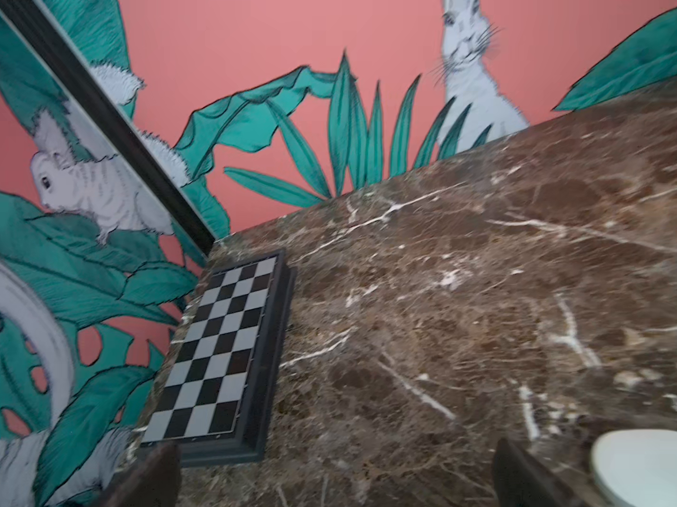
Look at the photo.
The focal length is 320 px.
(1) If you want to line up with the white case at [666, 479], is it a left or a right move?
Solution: Confirmed: right.
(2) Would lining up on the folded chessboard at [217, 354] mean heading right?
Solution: no
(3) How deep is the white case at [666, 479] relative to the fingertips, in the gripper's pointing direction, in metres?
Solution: That'd be 0.045 m.
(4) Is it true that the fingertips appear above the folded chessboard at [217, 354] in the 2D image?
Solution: No.
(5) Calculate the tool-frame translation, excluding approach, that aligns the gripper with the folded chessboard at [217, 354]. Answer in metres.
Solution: Move 0.128 m left and 0.151 m down.
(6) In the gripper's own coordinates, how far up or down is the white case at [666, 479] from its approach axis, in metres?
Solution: You'd move 0.084 m down.
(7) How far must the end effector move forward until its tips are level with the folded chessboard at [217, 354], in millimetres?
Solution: Something like 227 mm.
